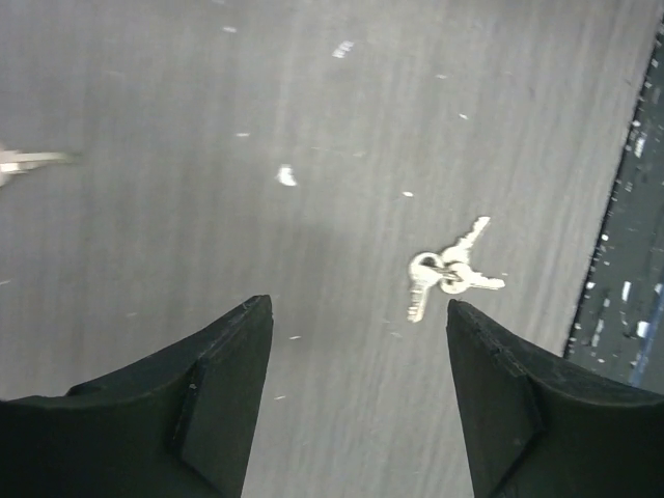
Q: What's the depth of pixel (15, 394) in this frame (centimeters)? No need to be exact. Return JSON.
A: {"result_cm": 21}
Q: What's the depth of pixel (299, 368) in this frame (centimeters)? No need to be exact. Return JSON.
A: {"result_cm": 24}
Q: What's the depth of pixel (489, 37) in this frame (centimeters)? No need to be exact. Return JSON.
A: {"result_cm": 22}
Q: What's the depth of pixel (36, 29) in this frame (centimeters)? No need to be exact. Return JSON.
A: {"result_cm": 19}
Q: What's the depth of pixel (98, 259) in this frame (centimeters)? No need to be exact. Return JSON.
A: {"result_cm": 21}
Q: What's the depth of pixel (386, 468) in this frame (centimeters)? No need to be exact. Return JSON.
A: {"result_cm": 27}
